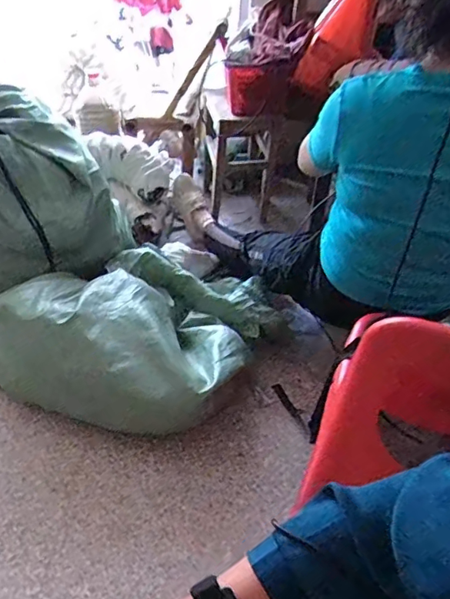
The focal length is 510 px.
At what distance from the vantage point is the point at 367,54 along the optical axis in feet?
5.349

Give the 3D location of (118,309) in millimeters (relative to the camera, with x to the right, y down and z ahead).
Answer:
(-248, 25, 1166)

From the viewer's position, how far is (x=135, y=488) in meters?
1.081

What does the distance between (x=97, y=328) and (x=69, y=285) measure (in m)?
0.172

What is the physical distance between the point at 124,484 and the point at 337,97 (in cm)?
88.8

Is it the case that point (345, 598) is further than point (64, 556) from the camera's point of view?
No

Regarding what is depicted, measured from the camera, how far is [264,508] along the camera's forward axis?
3.482ft

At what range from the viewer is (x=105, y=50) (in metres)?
2.519

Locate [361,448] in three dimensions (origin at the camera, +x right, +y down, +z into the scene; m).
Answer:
(0.231, 0.254, 0.872)

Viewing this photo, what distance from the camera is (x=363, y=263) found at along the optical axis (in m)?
1.066

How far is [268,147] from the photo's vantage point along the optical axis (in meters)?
1.897

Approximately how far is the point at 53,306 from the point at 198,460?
476mm

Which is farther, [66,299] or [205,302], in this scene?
[205,302]

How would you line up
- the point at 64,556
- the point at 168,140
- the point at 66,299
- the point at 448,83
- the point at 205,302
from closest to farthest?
the point at 448,83 < the point at 64,556 < the point at 66,299 < the point at 205,302 < the point at 168,140

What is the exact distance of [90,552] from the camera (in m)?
0.971

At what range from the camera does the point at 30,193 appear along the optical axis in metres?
1.279

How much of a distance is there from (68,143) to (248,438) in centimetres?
88.9

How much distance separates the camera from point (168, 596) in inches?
36.03

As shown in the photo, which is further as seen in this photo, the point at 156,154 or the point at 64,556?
the point at 156,154

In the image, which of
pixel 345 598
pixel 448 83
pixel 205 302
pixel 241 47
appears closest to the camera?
pixel 345 598

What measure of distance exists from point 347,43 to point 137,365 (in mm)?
1123

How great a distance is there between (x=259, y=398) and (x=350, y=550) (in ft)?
2.874

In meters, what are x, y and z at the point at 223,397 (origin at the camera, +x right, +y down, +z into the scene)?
(-0.005, 0.241, 1.237)
